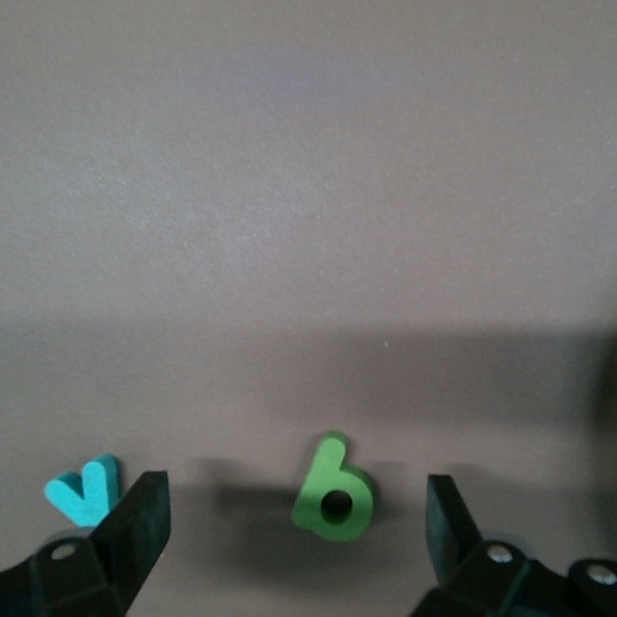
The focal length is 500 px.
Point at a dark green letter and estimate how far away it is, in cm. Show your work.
Pixel: (336, 487)
Opposite edges: (306, 475), (374, 503)
Size in the image = sqrt((374 - 306)^2 + (503 - 475)^2) = 74 px
Actual size: about 2.3 cm
Depth = focal length * actual size / size in the image = 500 * 2.3 / 74 = 15.5 cm
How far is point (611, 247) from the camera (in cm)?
15.5
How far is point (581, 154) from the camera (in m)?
0.15
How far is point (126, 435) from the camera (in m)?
0.17
